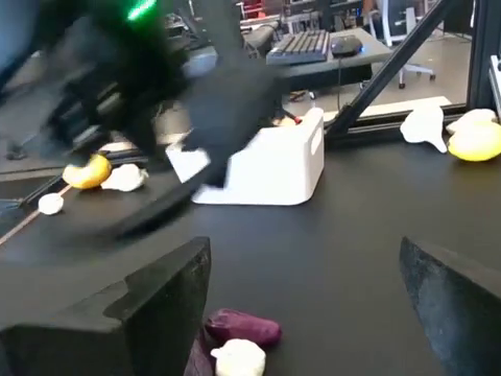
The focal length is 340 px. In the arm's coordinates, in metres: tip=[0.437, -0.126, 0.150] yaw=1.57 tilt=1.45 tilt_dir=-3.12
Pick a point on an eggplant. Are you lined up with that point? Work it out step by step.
Eggplant: at (242, 329)
Going straight down, the gripper lands: below the picture
Gap right in the picture ≈ -0.055 m
Gap up in the picture ≈ 0.089 m
Picture right, in the arm's axes = (cos(yaw), sin(yaw)) = (cos(1.57), sin(1.57)) = (0.001, 1.000)
Picture up, in the arm's axes = (-sin(yaw), cos(yaw)) = (-1.000, 0.001)
Move = gap right · picture right + gap up · picture up = -0.055 · (0.001, 1.000) + 0.089 · (-1.000, 0.001) = (-0.089, -0.055) m
New position = tip + move = (0.437, -0.126) + (-0.089, -0.055) = (0.348, -0.181) m
Distance to move = √((-0.089)² + (-0.055)²) = 0.105 m
Lined up (within 0.02 m)? 0.105 ≥ 0.02, so no
